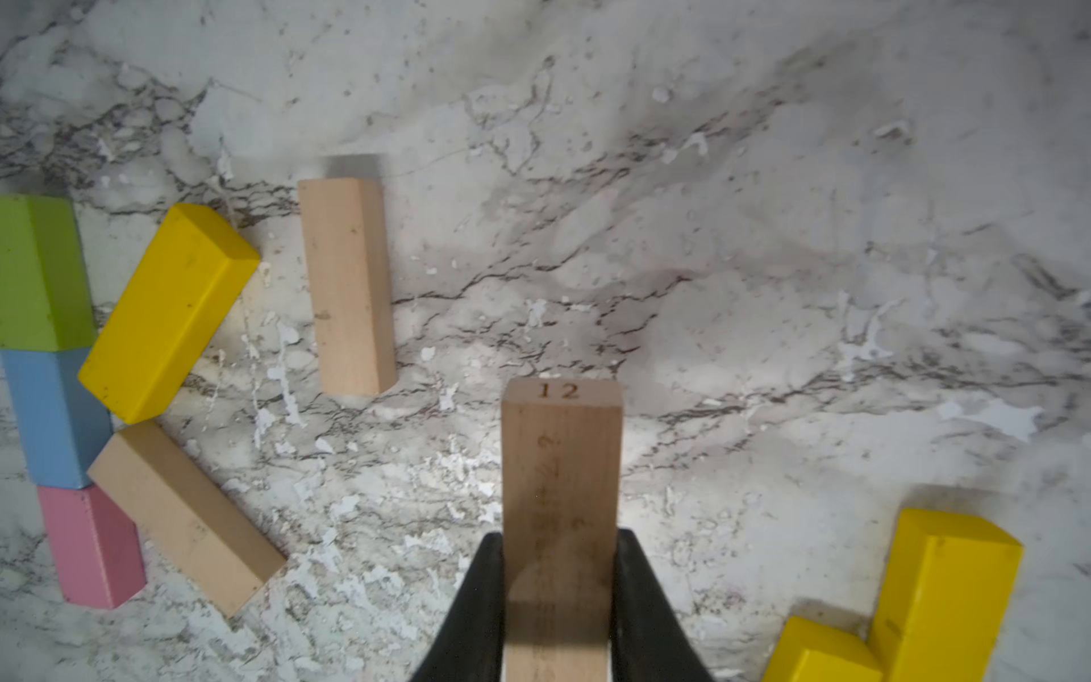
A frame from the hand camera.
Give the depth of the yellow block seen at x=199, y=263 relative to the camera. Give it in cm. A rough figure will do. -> 15 centimetres.
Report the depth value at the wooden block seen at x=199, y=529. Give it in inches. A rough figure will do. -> 7 inches.
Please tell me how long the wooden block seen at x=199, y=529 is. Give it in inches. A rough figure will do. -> 4 inches.
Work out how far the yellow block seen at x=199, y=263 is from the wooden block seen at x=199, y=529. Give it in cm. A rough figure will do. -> 11 centimetres.
